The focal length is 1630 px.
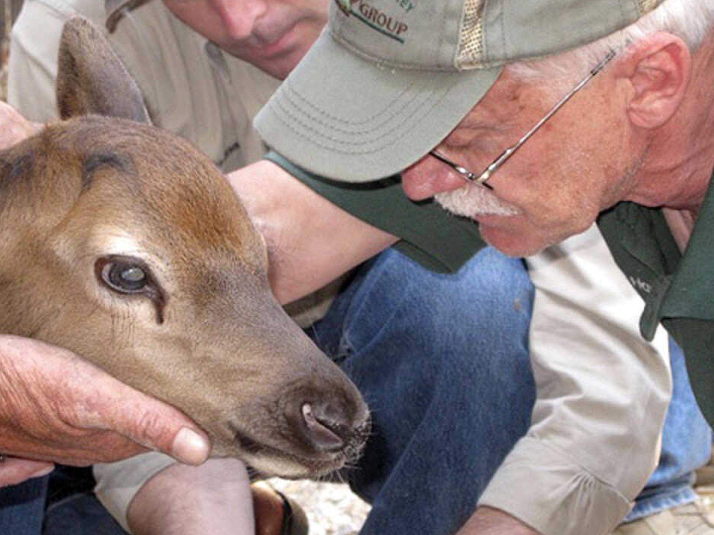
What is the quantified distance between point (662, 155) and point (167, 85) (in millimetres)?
2069

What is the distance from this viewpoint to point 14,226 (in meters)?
3.26

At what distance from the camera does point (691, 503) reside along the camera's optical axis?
17.6ft

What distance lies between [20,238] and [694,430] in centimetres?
274

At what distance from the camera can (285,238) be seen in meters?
3.77

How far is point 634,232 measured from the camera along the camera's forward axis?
10.8 feet

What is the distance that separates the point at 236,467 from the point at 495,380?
71cm

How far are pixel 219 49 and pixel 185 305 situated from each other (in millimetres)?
1717

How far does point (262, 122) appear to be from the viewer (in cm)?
309

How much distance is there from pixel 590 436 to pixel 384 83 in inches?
53.9

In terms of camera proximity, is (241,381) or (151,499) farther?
(151,499)

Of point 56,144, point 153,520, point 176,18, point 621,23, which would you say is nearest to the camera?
point 621,23

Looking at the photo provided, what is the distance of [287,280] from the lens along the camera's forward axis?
3.86m

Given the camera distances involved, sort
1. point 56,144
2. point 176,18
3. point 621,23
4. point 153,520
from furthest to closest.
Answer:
1. point 176,18
2. point 153,520
3. point 56,144
4. point 621,23

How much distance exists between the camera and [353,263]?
3899mm

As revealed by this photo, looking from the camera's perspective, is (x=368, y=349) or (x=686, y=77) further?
(x=368, y=349)

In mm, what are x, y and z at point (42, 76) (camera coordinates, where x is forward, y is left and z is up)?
(4722, 908, 552)

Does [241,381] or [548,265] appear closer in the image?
[241,381]

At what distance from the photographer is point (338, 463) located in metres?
3.00

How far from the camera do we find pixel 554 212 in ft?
9.86

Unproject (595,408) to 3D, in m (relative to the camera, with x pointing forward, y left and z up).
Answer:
(4.00, -0.59, -0.35)

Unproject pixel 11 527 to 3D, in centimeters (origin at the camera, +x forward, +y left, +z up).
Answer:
(393, 84, -63)

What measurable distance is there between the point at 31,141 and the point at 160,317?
502 mm
